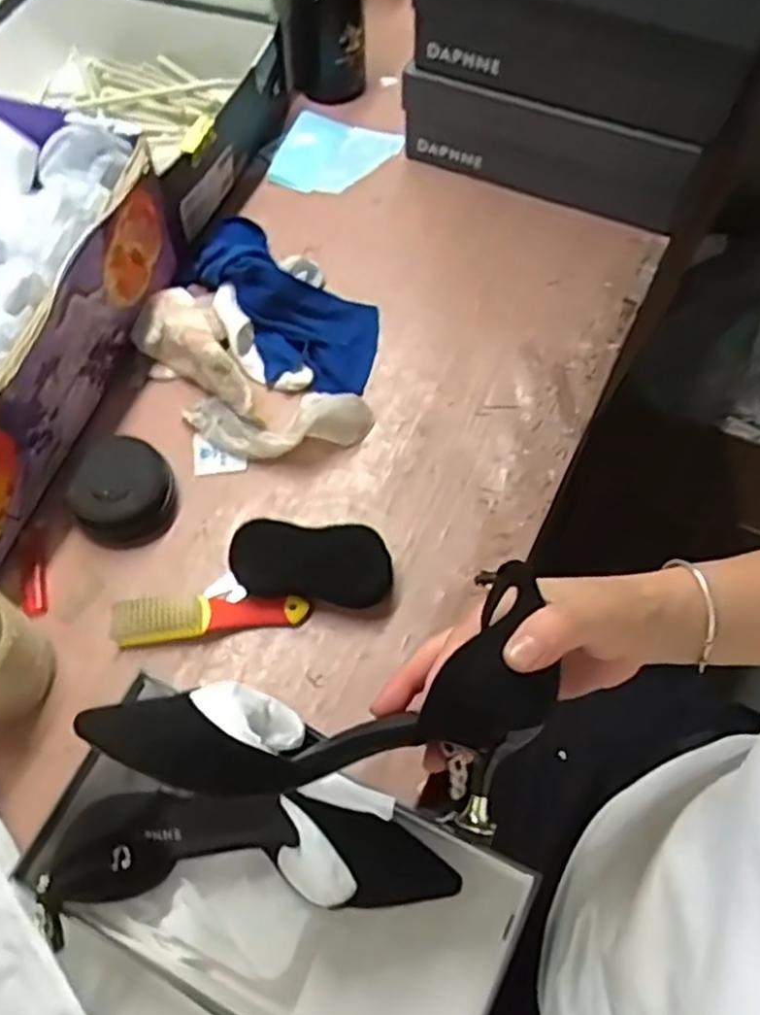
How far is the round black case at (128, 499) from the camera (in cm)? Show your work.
Edge pixels: (121, 434), (121, 549)
Actual size across the view ≈ 9.9 cm
Apparent size = 549 − 434 = 115 px
Focal length ≈ 780 px
Distance = focal length × actual size ÷ apparent size = 780 × 9.9 ÷ 115 = 67.1 cm
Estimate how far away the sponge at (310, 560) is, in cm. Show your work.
Edge pixels: (228, 550), (394, 574)
Actual size across the view ≈ 13.9 cm
Apparent size = √((394 − 228)² + (574 − 550)²) = 168 px
Distance = focal length × actual size ÷ apparent size = 780 × 13.9 ÷ 168 = 64.5 cm
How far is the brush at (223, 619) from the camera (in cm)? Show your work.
Edge pixels: (110, 625), (312, 609)
Actual size across the view ≈ 16.4 cm
Apparent size = √((312 − 110)² + (625 − 609)²) = 203 px
Distance = focal length × actual size ÷ apparent size = 780 × 16.4 ÷ 203 = 63.0 cm
